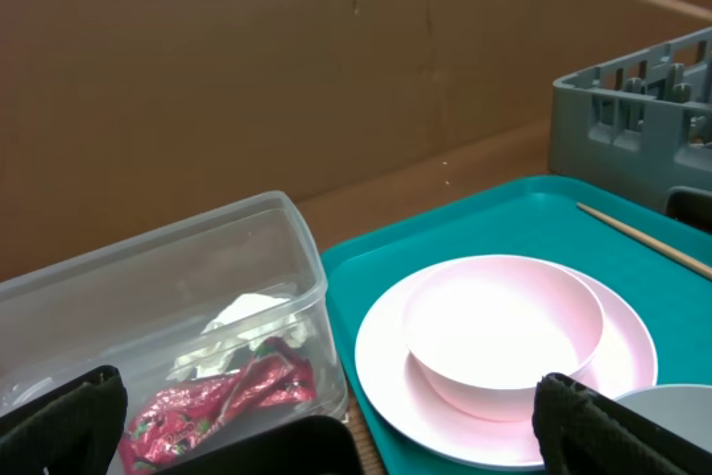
<question>Sideways distance, fingertips to the red foil wrapper?
a. right 97 mm
b. left 97 mm</question>
<answer>b</answer>
<question>From the fingertips, how far forward (along the gripper axis) is the red foil wrapper?
a. 24 mm
b. 77 mm
c. 43 mm
d. 140 mm</question>
<answer>d</answer>
